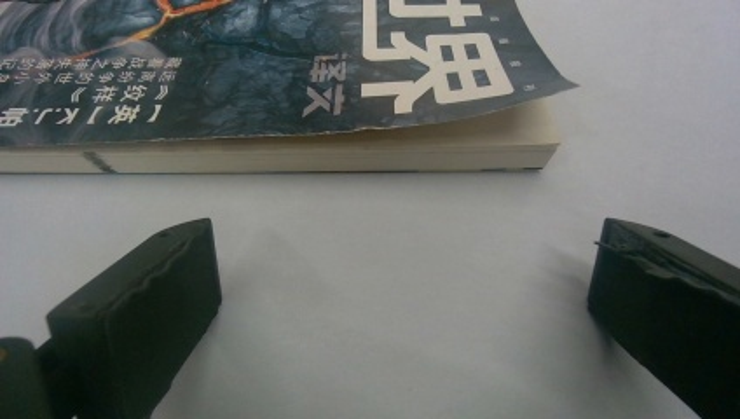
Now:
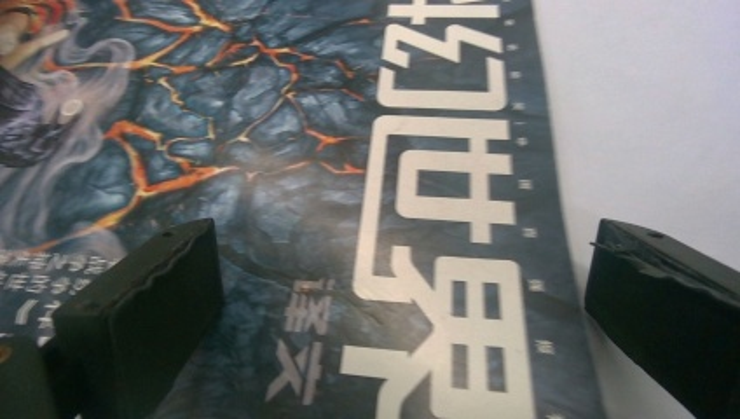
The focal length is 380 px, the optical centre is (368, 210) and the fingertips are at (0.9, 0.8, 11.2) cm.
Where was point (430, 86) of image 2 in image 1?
out of view
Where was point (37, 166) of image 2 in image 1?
[61, 2]
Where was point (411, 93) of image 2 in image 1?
out of view
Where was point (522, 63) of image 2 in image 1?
out of view
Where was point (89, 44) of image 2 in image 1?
out of view
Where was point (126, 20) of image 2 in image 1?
out of view
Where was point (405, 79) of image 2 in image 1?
out of view
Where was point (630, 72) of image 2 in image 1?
out of view
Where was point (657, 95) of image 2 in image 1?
out of view
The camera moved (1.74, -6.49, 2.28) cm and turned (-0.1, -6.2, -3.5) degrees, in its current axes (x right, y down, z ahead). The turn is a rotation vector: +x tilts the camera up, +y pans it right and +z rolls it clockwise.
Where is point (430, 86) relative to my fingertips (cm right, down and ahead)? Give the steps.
Same point in image 1: out of view, so can't triangulate
Depth by eye ≈ 12.3 cm
Right of the camera = (x - centre x) · depth / focal length = (430 - 368) · 12.3 / 380 = 2.0 cm
Down from the camera = (y - centre y) · depth / focal length = (86 - 210) · 12.3 / 380 = -4.0 cm
Offset = (right, down, depth) - fingertips = (2.0, -4.0, 12.3) - (0.9, 0.8, 11.2) = (1.1, -4.8, 1.1) cm
Would the fingertips close on that exact spot? no
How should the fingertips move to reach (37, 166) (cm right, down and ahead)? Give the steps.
Same point in image 1: (61, 2)
Lens distortion: small
Without the rotation = (61, 2) rotated by (0.1, 6.2, 3.5) degrees = (135, 1)
Parallax in y = 1 - 166 = -165 px
Pixels from centre = 1 - 210 = -209 px
Depth = (focal length · move down - pixels from centre · move ahead) / parallax = (380 · (-6.49) - (-209) · 2.28) / (-165) = (-2466.2 - (-476.52)) / (-165) = -1989.68 / (-165) = 12.1 cm
Right of the camera ≈ -10.7 cm
Down from the camera ≈ -1.4 cm
Offset = (right, down, depth) - fingertips = (-10.7, -1.4, 12.1) - (0.9, 0.8, 11.2) = (-11.6, -2.2, 0.9) cm
Would the fingertips close on that exact spot? no
